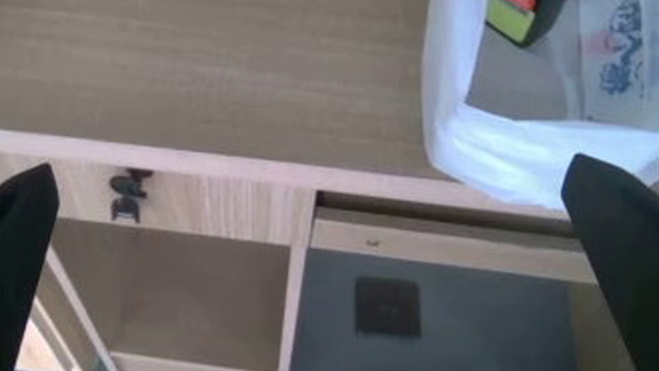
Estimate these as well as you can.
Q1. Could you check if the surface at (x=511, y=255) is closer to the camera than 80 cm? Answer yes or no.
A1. yes

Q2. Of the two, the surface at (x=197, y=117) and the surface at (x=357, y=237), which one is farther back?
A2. the surface at (x=357, y=237)

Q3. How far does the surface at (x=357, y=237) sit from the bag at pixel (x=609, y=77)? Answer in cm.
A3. 22.8 cm

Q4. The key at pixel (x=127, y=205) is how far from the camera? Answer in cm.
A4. 50.5 cm

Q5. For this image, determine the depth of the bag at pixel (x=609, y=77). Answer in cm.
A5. 52.8 cm

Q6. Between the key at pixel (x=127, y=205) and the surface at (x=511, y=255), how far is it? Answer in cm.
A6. 32.2 cm

